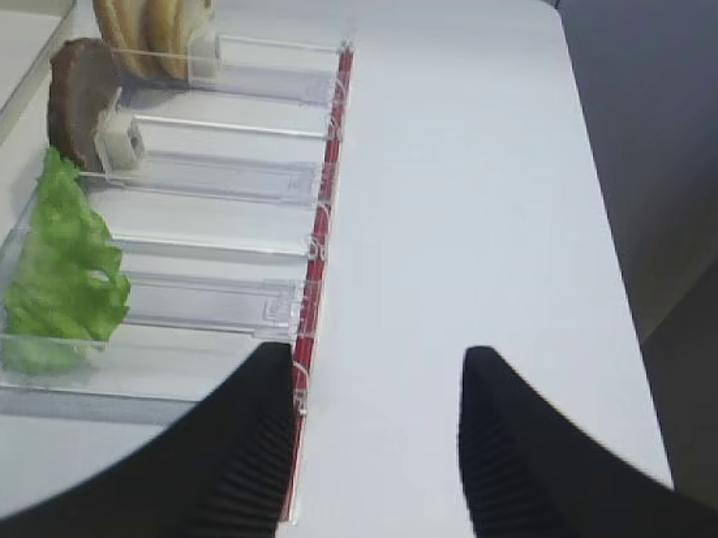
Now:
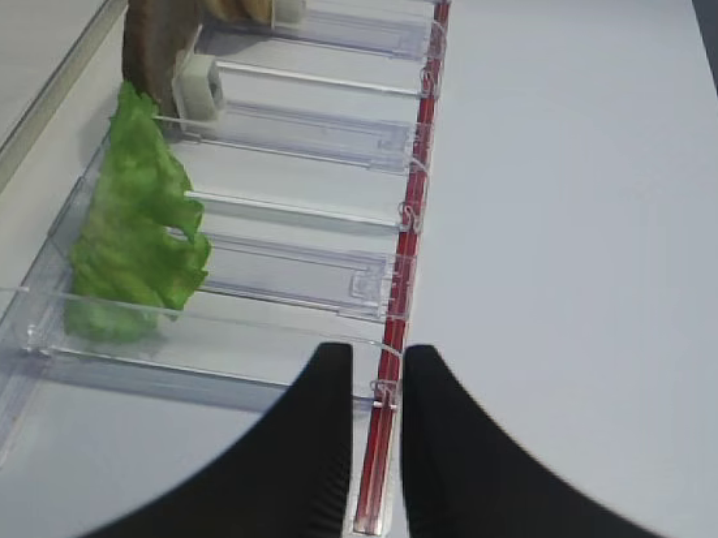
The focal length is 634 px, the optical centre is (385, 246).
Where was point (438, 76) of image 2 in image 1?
[342, 119]
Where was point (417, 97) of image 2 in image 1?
[324, 139]
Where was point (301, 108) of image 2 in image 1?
[218, 154]
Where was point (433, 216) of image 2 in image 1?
[337, 245]
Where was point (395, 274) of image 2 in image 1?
[304, 297]
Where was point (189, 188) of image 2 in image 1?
[109, 235]
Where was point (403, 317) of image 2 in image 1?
[311, 334]
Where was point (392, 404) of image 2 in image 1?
[302, 410]
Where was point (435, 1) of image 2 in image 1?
[340, 52]
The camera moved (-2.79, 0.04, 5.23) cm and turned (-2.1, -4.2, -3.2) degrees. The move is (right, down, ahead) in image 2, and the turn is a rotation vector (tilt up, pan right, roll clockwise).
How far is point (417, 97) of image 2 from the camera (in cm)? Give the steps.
Same point in image 1: (324, 139)
Lens distortion: small
With the camera's turn undone = (324, 139) rotated by (2.1, 4.2, 3.2) degrees = (377, 113)
Disparity in x = 377 − 417 = -40 px
Pixels from centre = 377 − 385 = -8 px
Depth = (focal length × move right − pixels from centre × move ahead) ÷ disparity = (634 × (-2.79) − (-8) × 5.23) ÷ (-40) = (-1768.86 − (-41.84)) ÷ (-40) = -1727.02 ÷ (-40) = 43.2 cm
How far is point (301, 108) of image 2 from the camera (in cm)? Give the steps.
Same point in image 1: (218, 154)
Lens distortion: small
With the camera's turn undone = (218, 154) rotated by (2.1, 4.2, 3.2) degrees = (272, 124)
Disparity in x = 272 − 301 = -29 px
Pixels from centre = 272 − 385 = -113 px
Depth = (focal length × move right − pixels from centre × move ahead) ÷ disparity = (634 × (-2.79) − (-113) × 5.23) ÷ (-29) = (-1768.86 − (-590.99)) ÷ (-29) = -1177.87 ÷ (-29) = 40.6 cm
